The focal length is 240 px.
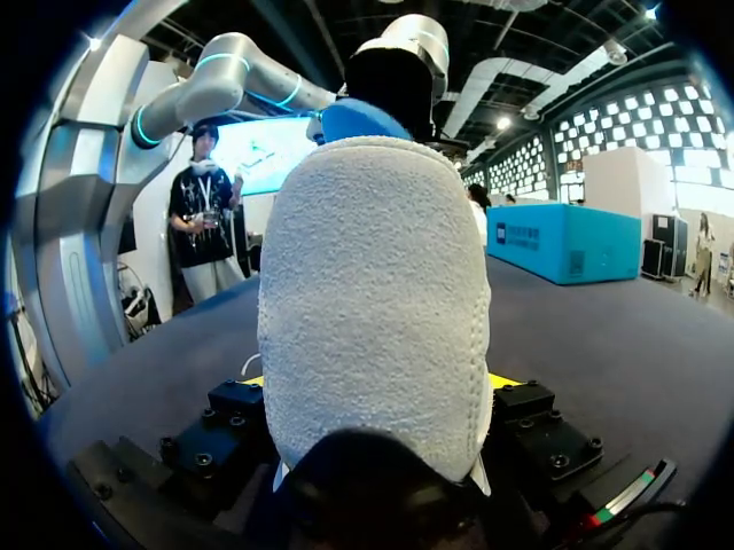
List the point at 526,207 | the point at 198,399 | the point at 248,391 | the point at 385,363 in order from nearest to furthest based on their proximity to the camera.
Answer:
1. the point at 385,363
2. the point at 248,391
3. the point at 198,399
4. the point at 526,207

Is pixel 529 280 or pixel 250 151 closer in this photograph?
pixel 529 280

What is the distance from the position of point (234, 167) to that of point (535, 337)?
209.8 centimetres

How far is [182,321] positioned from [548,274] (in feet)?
2.013

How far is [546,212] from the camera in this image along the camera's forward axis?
0.358 metres

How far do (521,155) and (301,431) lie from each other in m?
7.799

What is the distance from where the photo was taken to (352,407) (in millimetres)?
45

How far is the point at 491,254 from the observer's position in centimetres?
64.0

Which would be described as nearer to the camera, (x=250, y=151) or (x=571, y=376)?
(x=571, y=376)

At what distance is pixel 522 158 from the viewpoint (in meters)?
5.551

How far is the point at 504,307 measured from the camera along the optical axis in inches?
10.89

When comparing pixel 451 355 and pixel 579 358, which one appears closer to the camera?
pixel 451 355

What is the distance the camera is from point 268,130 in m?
1.520

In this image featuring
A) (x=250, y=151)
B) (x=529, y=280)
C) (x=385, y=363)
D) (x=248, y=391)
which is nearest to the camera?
(x=385, y=363)

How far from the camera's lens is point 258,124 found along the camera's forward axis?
1469mm

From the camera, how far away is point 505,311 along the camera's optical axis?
26.5cm

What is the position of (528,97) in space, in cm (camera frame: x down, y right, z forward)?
(-416.9, 328.7, 351.8)

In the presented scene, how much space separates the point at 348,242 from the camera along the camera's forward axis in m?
0.052

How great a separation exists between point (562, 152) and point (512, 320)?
6.737 metres

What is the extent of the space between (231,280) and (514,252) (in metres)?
1.541

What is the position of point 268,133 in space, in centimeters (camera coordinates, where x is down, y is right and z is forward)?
(-120.2, -92.5, 152.9)

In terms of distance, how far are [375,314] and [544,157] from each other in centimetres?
729.2

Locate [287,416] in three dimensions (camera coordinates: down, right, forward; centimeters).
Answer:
(3.2, -2.3, 4.8)
